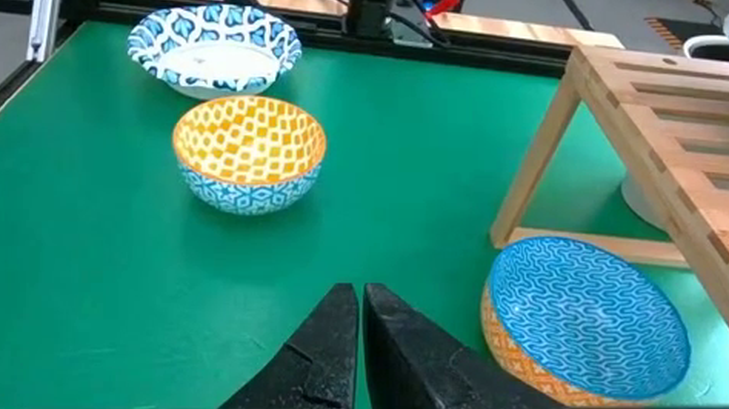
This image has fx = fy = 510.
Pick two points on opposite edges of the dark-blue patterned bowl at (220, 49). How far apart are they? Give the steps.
True size ≈ 18.0 cm
Edges: (128, 52), (300, 52)
Size in the image = 300 − 128 = 172 px
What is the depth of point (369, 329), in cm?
9.0
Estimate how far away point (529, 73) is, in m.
0.68
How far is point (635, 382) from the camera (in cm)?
29.5
